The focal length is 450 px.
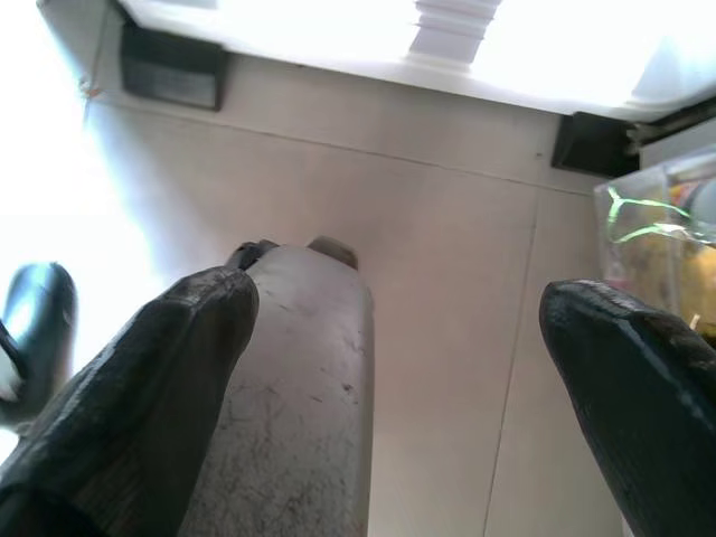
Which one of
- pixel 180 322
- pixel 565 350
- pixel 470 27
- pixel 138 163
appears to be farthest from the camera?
pixel 138 163

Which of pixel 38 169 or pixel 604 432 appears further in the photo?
pixel 38 169

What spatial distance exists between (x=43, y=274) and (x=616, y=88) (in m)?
0.68

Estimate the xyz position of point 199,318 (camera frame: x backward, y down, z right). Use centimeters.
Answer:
(-7.2, 0.9, -2.6)

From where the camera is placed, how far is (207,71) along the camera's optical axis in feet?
1.73

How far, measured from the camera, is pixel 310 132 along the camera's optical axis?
1.795ft

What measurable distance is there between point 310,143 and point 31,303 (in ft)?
1.20

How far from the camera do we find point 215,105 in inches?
21.33

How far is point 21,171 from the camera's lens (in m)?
0.54

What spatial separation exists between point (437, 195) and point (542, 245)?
0.15 meters

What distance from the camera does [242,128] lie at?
0.55 m

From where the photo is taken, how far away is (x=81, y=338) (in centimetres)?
56.4

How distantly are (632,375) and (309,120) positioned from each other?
20.53 inches

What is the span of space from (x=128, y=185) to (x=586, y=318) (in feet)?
1.90

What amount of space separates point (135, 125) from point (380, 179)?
0.31 meters

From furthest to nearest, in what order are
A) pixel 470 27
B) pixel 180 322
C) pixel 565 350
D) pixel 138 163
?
pixel 138 163 → pixel 470 27 → pixel 565 350 → pixel 180 322

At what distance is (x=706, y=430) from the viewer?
5.9 centimetres

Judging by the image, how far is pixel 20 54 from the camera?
0.53m

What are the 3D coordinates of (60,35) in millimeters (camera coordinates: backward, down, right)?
(-534, -272, -356)

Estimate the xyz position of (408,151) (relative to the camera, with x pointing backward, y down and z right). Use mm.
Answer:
(-553, -137, 61)

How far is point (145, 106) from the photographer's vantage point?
0.55m

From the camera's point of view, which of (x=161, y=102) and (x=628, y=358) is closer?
(x=628, y=358)

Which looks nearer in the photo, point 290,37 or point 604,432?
point 604,432
